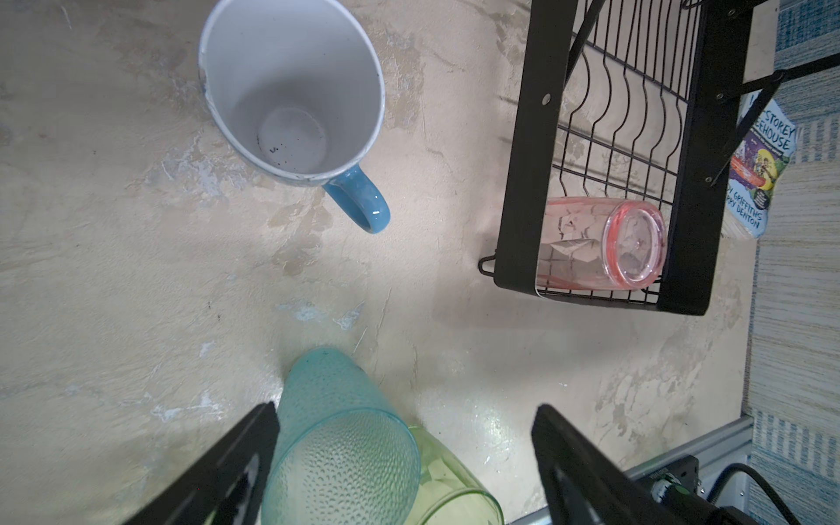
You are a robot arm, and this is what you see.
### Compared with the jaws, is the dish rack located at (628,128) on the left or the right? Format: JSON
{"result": "right"}

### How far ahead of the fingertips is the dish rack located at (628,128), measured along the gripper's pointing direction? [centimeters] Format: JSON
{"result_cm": 33}

